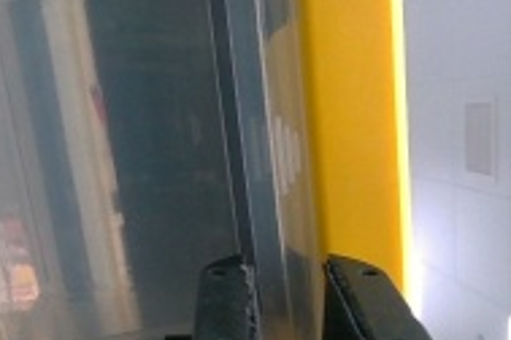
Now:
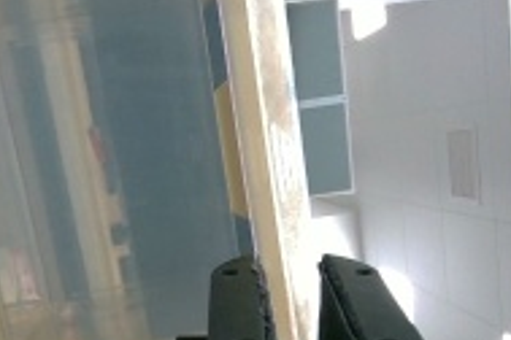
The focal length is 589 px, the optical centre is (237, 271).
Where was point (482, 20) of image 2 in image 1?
out of view
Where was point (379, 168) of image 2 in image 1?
hidden
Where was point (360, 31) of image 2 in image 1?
out of view
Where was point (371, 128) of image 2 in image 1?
hidden
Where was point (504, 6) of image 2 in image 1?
out of view
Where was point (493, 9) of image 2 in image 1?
out of view
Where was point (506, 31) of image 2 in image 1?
out of view
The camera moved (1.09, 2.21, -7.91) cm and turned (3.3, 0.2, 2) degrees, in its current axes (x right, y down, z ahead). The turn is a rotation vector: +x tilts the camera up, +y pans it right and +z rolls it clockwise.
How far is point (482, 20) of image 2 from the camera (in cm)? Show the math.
In image 1: out of view, so can't triangulate
Estimated depth ~ 210.8 cm
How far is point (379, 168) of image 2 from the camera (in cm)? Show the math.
In image 1: hidden, so can't triangulate
Estimated depth ~ 264.0 cm
